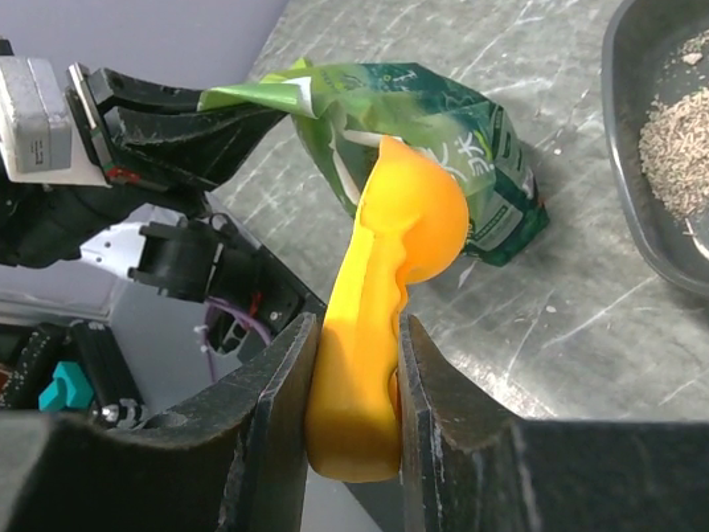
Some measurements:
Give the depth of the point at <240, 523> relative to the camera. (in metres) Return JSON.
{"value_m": 0.066}
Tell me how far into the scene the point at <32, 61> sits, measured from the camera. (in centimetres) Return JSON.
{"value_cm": 24.9}
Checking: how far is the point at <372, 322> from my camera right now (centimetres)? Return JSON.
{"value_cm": 14.4}
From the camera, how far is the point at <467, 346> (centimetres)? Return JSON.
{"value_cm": 47.0}
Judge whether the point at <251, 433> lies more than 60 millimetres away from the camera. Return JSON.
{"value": true}
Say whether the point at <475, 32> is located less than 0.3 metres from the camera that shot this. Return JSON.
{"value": false}
